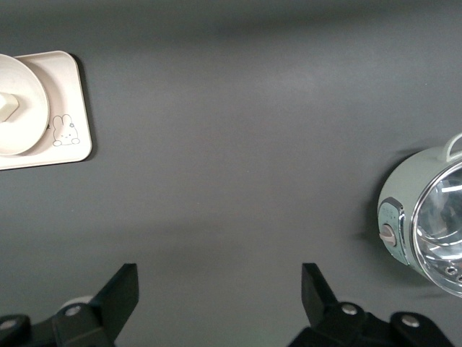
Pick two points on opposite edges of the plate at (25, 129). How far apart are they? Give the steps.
Physical span ≈ 17.9 cm
Edge pixels: (24, 64), (24, 151)
Apparent span = 151 - 64 = 87 px
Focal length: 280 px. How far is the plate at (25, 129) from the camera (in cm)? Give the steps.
Distance from the camera = focal length × physical span / apparent span = 280 × 17.9 / 87 = 57.6 cm
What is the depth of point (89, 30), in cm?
55.8
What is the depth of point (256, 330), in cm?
63.6
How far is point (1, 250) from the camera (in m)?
0.637
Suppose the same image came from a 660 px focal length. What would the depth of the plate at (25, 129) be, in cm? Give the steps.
Distance from the camera = focal length × physical span / apparent span = 660 × 17.9 / 87 = 135.8 cm
